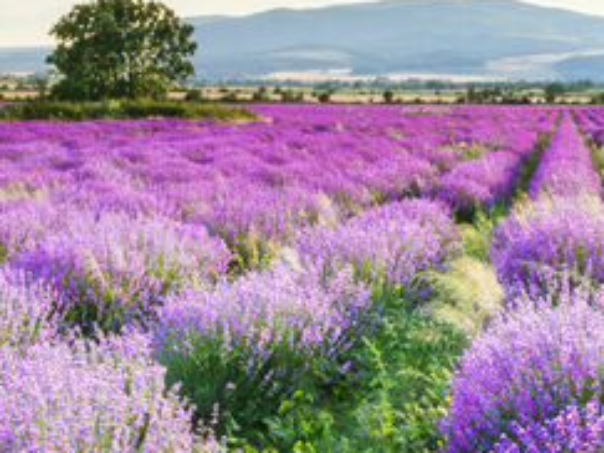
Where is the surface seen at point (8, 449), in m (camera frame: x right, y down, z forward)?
(-0.93, 0.73, 2.96)

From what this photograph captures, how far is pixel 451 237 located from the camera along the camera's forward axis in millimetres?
8888

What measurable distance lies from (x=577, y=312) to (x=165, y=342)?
2.23 meters

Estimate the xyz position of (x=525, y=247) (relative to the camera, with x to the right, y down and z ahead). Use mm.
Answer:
(1742, 164, 6646)

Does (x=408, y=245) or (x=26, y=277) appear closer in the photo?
(x=26, y=277)

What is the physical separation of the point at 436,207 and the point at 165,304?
14.7 feet

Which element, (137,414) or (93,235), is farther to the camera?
(93,235)

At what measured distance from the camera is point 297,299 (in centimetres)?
507

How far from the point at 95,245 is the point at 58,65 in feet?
166

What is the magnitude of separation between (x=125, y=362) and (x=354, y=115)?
113 ft

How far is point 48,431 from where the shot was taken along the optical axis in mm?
2993

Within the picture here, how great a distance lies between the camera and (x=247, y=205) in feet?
30.9

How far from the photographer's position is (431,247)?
306 inches

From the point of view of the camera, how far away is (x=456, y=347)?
5.51 meters

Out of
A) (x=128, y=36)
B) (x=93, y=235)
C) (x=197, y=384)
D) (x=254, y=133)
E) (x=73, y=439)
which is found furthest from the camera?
(x=128, y=36)

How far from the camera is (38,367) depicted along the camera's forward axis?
3461 millimetres

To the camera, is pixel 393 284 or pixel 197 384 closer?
pixel 197 384

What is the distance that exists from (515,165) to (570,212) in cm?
1121

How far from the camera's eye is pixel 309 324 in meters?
5.11

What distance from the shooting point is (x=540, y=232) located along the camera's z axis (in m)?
6.66

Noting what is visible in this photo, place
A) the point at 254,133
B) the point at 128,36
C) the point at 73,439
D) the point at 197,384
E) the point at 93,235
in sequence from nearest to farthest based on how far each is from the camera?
the point at 73,439 < the point at 197,384 < the point at 93,235 < the point at 254,133 < the point at 128,36

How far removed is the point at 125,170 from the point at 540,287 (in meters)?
9.65

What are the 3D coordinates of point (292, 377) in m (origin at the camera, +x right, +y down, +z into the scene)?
(-0.04, 0.85, 4.94)
